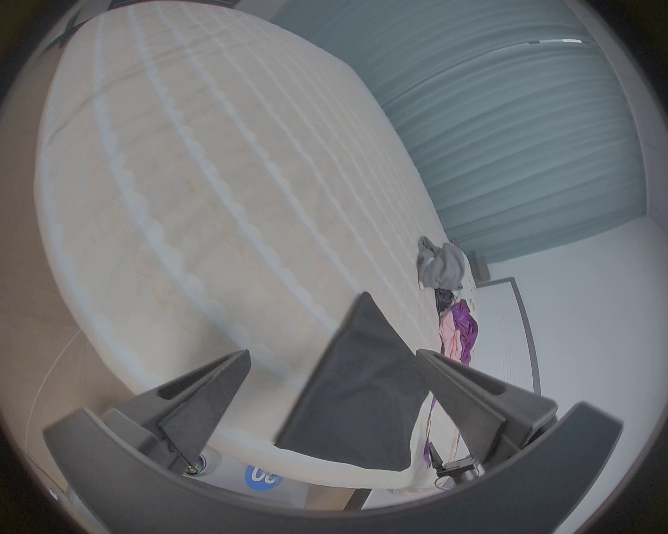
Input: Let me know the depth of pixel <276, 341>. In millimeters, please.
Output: 163 millimeters
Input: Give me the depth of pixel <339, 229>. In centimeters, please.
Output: 27.1 centimeters
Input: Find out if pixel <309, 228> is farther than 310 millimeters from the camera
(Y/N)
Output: N
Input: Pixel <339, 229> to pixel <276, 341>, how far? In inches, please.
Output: 7.1 inches
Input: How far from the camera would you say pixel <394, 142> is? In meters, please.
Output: 0.791 meters
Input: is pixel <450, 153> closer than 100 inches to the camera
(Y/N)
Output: Y
